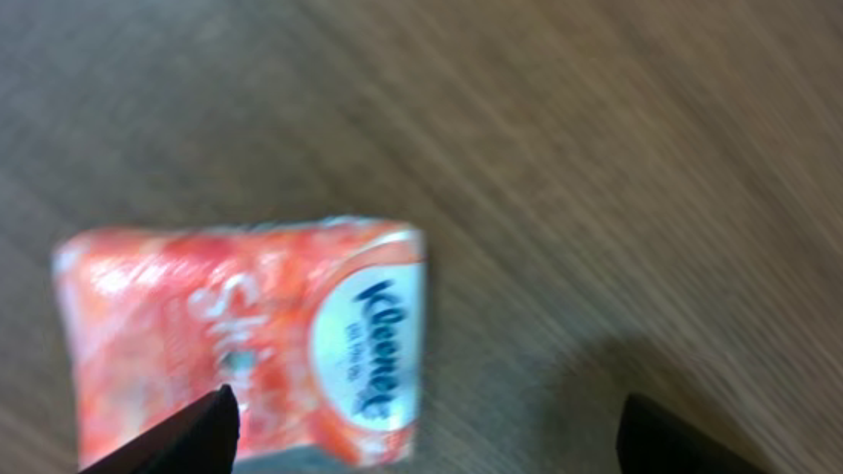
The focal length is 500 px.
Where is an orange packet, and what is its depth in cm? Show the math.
Position in the image: (274, 311)
Edges: (73, 364), (420, 348)
Span in pixels = √((420 − 73)² + (364 − 348)²) = 347 px
Actual span ≈ 8.5 cm
Distance = focal length × actual span / span in pixels = 500 × 8.5 / 347 = 12.2 cm
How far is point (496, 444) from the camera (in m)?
0.147
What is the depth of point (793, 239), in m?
0.153
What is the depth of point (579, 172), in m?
0.138
